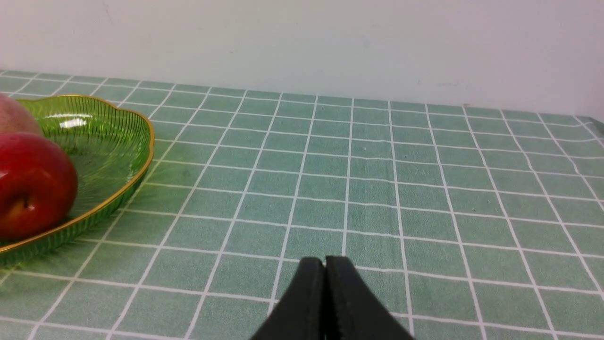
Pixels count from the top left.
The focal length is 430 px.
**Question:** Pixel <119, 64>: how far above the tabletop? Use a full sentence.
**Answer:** Relative to the tabletop, the height of pixel <119, 64> is 2.1 cm.

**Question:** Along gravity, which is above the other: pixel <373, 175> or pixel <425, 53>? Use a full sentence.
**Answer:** Of pixel <373, 175> and pixel <425, 53>, pixel <425, 53> is higher.

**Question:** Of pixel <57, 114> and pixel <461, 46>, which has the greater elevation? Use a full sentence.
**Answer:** Of pixel <57, 114> and pixel <461, 46>, pixel <461, 46> is higher.

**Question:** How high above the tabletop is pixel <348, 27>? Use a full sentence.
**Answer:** Pixel <348, 27> is 9.7 cm above the tabletop.

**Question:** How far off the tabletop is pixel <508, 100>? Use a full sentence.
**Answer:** Measured up from the tabletop, pixel <508, 100> is at 1.6 cm.

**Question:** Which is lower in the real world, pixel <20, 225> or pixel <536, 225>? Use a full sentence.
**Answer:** The one that's lower is pixel <536, 225>.

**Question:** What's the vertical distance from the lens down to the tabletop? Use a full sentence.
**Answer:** The lens's height over the tabletop is 25.1 cm.

